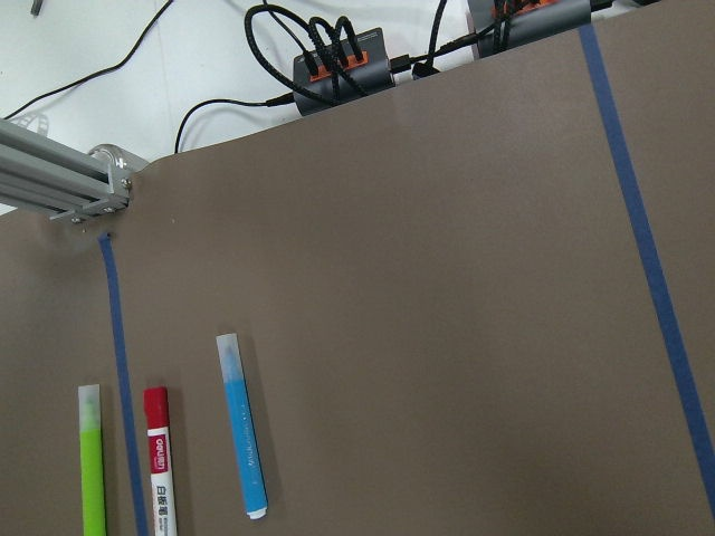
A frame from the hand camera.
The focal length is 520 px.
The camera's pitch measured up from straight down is 17°.
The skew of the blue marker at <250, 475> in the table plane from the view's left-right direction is 76°.
